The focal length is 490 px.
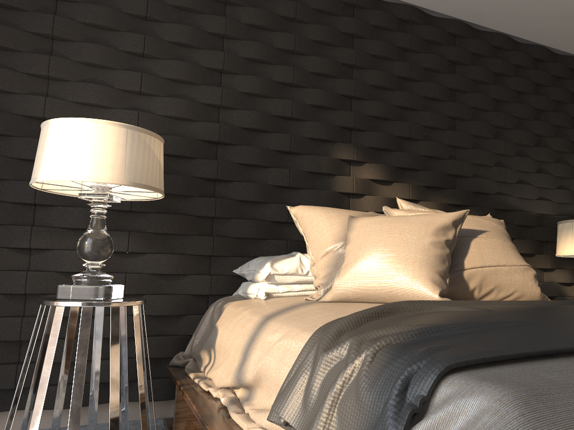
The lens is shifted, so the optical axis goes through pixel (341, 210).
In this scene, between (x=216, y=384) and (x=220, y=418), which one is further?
(x=216, y=384)

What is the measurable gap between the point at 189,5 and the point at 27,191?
1225mm

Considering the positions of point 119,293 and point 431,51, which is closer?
point 119,293

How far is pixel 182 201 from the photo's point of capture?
2.51 m

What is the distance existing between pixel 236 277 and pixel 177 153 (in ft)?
2.32

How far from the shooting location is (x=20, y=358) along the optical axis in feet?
7.07

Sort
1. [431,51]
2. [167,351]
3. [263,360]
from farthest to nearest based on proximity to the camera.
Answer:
[431,51] → [167,351] → [263,360]

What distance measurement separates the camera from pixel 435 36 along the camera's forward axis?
3.31m

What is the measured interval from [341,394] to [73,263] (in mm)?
1742

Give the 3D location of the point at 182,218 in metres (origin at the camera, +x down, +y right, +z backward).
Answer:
(0.04, -0.80, -2.47)

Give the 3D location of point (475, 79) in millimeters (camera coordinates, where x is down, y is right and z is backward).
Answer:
(-915, 939, -3443)

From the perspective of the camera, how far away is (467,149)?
3366 mm

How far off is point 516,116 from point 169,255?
2589 millimetres

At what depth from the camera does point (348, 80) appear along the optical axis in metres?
2.99

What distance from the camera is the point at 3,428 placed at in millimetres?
2137

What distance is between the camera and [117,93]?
242 cm

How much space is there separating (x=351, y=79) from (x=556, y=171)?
1.77 m

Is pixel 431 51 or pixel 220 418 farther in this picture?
pixel 431 51

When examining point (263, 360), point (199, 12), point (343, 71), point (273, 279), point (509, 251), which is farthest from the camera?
point (343, 71)

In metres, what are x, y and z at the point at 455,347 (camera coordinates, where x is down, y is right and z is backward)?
(0.26, 0.21, -0.91)

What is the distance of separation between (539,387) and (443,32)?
3.03 meters

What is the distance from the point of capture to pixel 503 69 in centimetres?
356

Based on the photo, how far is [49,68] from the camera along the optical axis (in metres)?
2.28
